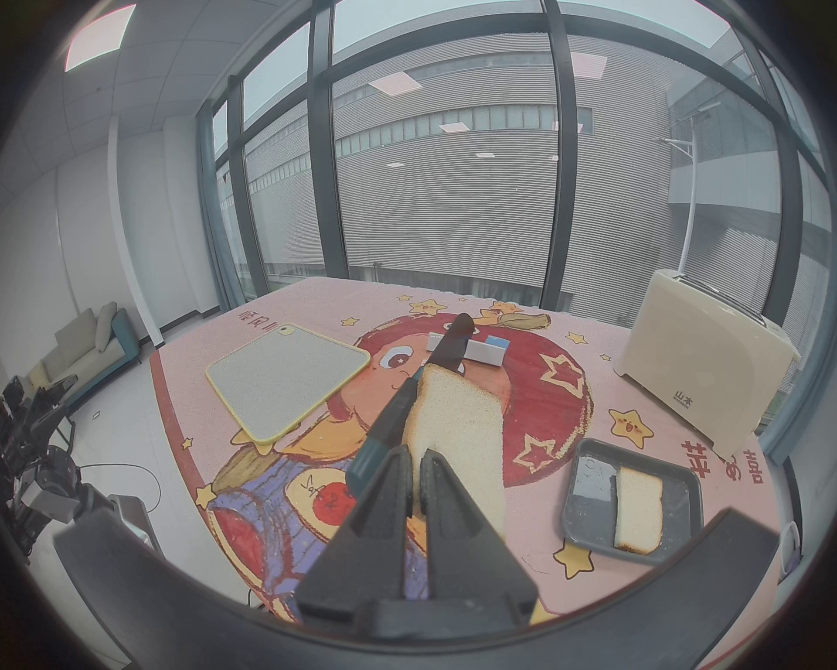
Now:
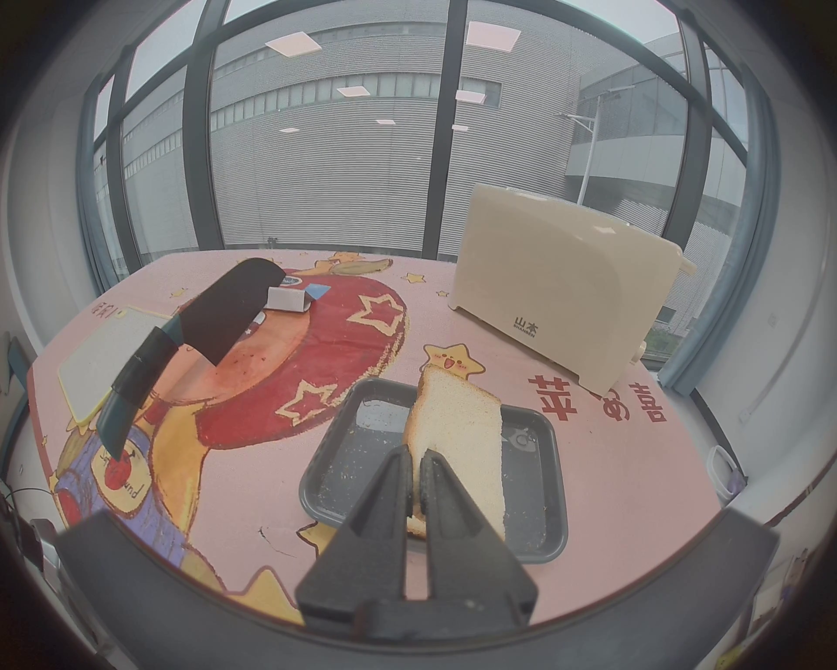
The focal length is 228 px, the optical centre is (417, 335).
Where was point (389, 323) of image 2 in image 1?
[575, 386]
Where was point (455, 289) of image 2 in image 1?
[623, 358]
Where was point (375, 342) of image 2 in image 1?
[572, 403]
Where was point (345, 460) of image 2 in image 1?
[580, 501]
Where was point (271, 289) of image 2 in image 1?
[469, 342]
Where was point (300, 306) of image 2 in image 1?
[497, 361]
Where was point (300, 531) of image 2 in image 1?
[554, 555]
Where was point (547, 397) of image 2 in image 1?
[693, 459]
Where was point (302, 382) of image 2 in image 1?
[526, 436]
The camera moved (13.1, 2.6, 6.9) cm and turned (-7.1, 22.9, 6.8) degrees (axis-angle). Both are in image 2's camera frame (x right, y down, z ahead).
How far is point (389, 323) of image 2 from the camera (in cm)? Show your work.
In image 1: (575, 386)
Lens distortion: too large to triangulate
Depth by eye ~ 27.0 cm
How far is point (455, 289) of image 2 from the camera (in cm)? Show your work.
In image 1: (623, 358)
Lens distortion: too large to triangulate
Depth by eye ~ 29.2 cm
